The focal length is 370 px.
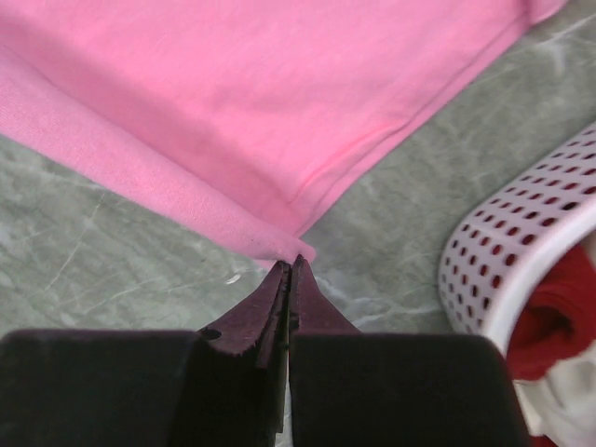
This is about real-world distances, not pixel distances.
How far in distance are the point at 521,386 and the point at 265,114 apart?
18.2 centimetres

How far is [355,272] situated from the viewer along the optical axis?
9.07 inches

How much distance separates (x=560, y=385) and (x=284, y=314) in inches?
5.74

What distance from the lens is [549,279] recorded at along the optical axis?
142 mm

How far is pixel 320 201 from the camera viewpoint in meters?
0.211

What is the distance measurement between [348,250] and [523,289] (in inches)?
3.94

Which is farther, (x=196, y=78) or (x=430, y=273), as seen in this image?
(x=430, y=273)

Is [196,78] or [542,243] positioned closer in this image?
[542,243]

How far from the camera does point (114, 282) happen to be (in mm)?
204

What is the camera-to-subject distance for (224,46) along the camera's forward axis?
17.7 cm

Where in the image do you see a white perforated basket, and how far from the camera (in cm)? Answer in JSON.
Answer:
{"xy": [531, 270], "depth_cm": 14.5}

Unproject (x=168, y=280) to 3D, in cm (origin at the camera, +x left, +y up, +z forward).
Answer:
(7.9, -3.4, 21.0)

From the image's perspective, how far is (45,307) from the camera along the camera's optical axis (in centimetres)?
20.1

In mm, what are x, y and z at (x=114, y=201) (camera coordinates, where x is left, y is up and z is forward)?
(100, 10, 191)

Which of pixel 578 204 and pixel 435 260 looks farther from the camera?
pixel 435 260

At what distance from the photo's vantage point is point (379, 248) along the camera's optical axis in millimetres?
228

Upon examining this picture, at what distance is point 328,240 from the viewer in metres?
0.220

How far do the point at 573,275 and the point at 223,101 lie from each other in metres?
0.172
